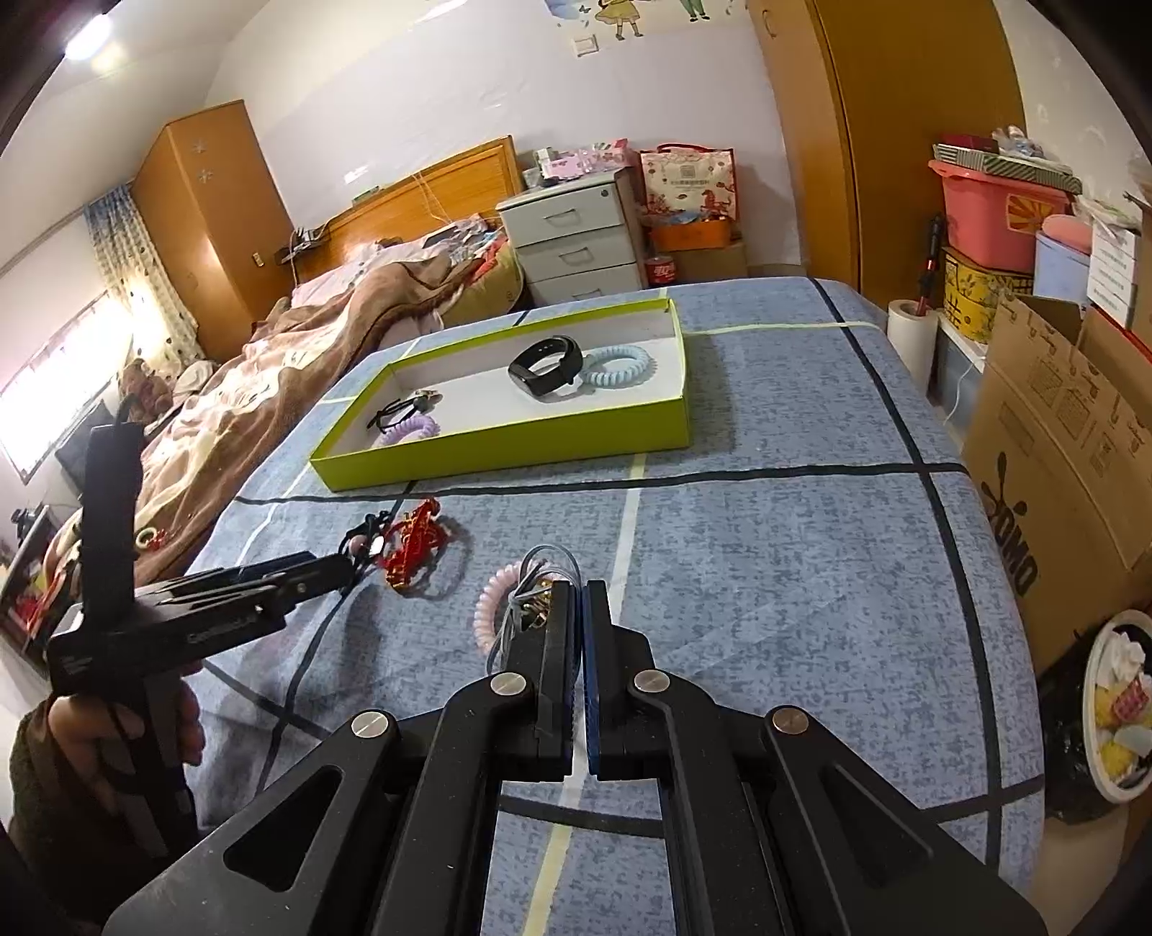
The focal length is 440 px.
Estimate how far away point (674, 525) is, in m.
0.204
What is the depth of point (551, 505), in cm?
23.8
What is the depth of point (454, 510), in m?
0.257
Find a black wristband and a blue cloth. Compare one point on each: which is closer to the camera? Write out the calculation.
Black wristband: at (554, 378), depth ~ 30.6 cm
Blue cloth: at (813, 560), depth ~ 16.7 cm
Comparison: 16.7 < 30.6
Closer: blue cloth
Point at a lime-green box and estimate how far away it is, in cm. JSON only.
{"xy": [597, 430], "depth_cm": 24.2}
